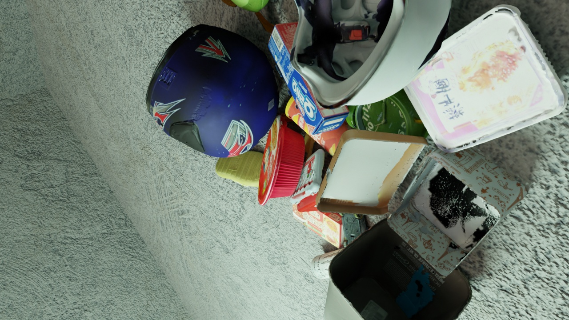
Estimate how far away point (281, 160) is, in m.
0.829
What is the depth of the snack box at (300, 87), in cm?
71.1
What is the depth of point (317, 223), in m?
0.933
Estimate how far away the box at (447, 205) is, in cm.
62.5
